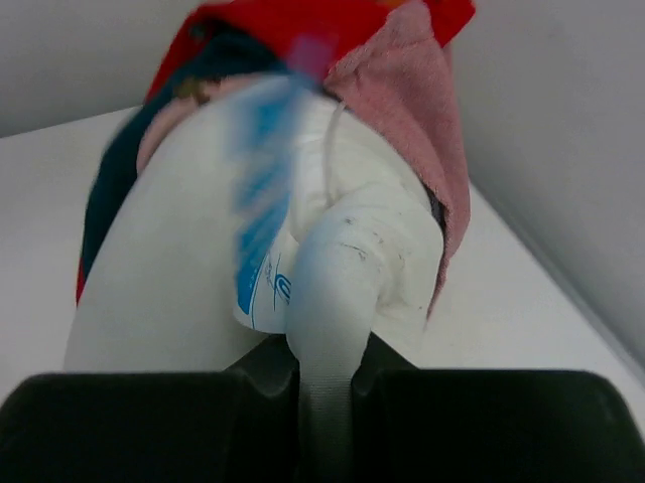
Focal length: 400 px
Query: Tell me how far into the scene the spot near <191, 292> sits, measured from the camera.
Result: 0.124 m
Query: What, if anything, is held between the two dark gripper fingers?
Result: The gripper is holding a bunched piece of white, fabric-like material.
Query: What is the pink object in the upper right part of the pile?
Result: A piece of pink cloth
Query: Estimate the depth separation of the point at <232, 137> relative to the point at <321, 280>.
Result: 0.041 m
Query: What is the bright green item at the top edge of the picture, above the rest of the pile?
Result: The item at the top edge is not green; it is a red piece of cloth.
